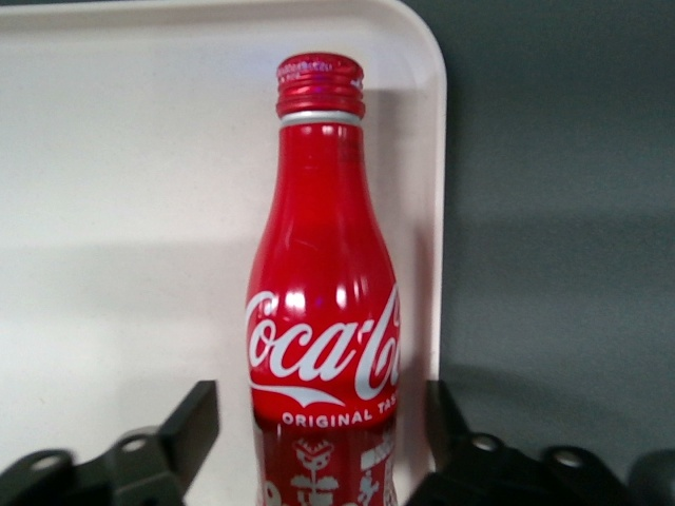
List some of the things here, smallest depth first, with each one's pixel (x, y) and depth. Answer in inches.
1. red Coca-Cola bottle: [322, 309], 4.7 in
2. white tray: [138, 140], 6.8 in

